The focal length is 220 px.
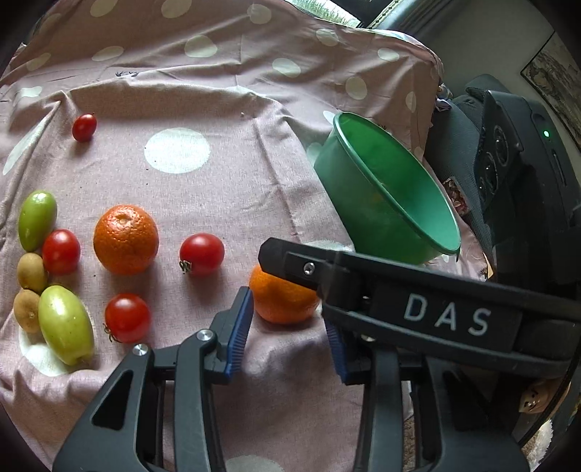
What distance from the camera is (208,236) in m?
0.131

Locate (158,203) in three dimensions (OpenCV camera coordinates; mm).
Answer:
(-101, -26, 147)

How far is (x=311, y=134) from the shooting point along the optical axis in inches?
10.62

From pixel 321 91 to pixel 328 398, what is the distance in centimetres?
54.6

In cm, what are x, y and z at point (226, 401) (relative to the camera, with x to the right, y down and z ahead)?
(-3.2, 8.0, 8.4)

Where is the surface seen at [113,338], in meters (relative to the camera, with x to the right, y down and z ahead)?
(-0.094, 0.053, 0.080)

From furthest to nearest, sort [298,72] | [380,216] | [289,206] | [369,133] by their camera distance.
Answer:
[298,72]
[369,133]
[289,206]
[380,216]

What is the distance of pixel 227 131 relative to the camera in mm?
220

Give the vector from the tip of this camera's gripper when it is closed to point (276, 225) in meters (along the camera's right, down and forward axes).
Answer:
(-0.012, -0.045, 0.050)

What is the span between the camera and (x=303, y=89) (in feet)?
1.326

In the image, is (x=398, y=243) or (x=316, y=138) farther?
(x=316, y=138)

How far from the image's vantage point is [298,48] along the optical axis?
39.3 cm

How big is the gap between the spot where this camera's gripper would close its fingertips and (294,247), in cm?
4.3

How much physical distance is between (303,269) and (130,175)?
0.162 m

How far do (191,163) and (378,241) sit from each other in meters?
0.179

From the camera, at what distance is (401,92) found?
18.47 inches

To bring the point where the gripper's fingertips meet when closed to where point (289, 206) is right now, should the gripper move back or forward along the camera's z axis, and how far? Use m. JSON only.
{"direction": "forward", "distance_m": 0.054}

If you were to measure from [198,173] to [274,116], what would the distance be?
4.57 inches

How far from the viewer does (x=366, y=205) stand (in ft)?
0.545

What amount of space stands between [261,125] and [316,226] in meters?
0.133

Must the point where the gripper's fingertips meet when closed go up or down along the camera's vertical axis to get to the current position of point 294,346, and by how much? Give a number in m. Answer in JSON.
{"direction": "down", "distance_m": 0.023}

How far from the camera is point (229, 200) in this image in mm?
179

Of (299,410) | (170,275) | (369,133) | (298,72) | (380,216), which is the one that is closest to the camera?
(299,410)

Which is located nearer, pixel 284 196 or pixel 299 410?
pixel 299 410

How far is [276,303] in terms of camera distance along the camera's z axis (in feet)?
0.388

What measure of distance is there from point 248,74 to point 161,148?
10.76 inches

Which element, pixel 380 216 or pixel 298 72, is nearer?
pixel 380 216
